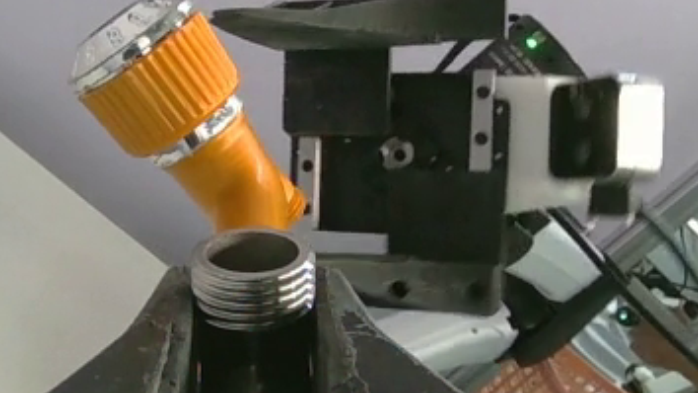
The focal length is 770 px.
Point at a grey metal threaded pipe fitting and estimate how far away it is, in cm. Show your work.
Position in the image: (255, 279)
Edges: (192, 280), (314, 280)
Apparent size = 314 - 192 = 122 px
True size ≈ 2.0 cm
Distance from the camera = focal length × true size / apparent size = 770 × 2.0 / 122 = 12.6 cm
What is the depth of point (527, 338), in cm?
66.0
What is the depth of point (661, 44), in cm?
75.7
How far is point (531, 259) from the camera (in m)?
0.589
